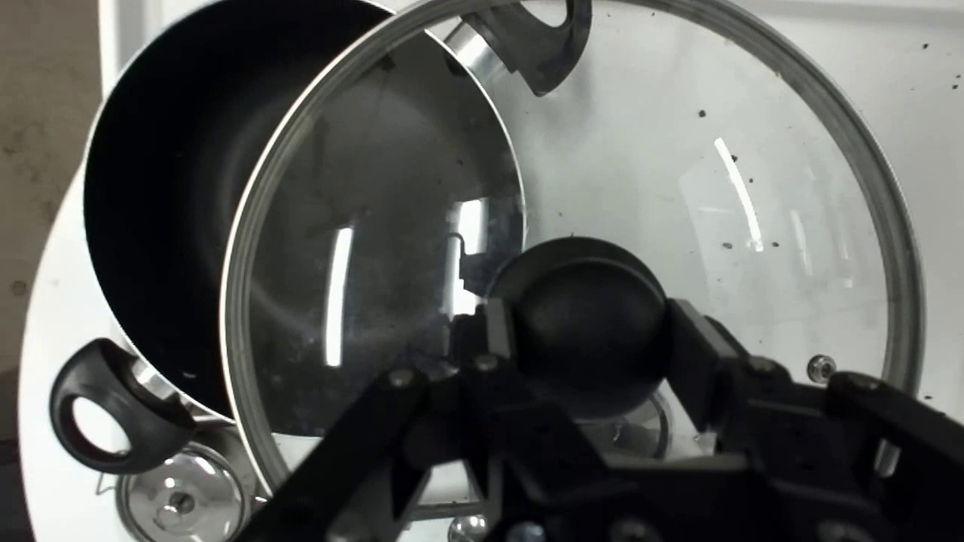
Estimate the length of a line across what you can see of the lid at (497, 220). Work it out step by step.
True span ≈ 24.2 cm
Opposite edges: (226, 263), (885, 161)
Apparent span = √((885 - 226)² + (263 - 161)²) = 667 px
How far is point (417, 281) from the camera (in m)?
0.220
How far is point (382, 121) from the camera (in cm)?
21.8
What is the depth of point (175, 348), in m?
0.341
